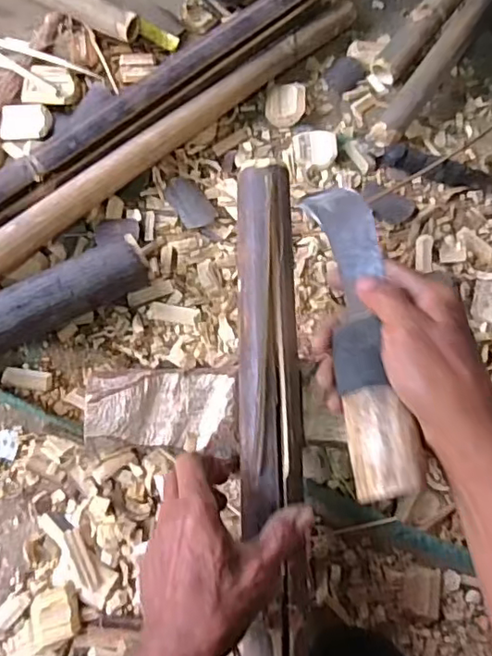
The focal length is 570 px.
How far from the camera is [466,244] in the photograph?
25.88 inches

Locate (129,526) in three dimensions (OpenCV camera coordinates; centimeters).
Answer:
(-10.8, 17.7, 55.0)

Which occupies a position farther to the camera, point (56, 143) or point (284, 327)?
point (56, 143)

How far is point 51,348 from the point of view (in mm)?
582

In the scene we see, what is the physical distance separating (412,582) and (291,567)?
0.144m

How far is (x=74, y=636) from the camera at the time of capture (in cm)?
52.1

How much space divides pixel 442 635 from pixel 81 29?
78.2 centimetres

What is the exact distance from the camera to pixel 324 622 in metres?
0.542

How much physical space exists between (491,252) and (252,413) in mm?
347

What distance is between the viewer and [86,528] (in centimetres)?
54.7

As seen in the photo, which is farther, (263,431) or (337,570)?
(337,570)

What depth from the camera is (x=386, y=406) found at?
14.48 inches

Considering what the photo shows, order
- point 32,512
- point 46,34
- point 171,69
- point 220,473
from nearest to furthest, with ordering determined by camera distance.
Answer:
1. point 220,473
2. point 32,512
3. point 171,69
4. point 46,34

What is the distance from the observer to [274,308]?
1.696 ft

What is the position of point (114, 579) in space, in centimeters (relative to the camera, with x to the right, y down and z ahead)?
(-11.8, 21.8, 53.9)

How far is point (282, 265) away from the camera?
0.525m

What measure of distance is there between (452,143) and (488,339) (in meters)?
0.256

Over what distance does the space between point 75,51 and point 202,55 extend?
0.183 meters

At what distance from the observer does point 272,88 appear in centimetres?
69.7

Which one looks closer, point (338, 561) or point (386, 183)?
point (338, 561)

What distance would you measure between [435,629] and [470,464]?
0.933 feet

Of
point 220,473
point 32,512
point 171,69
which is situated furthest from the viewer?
point 171,69

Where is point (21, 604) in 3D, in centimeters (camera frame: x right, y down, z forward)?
(-19.6, 23.6, 52.8)
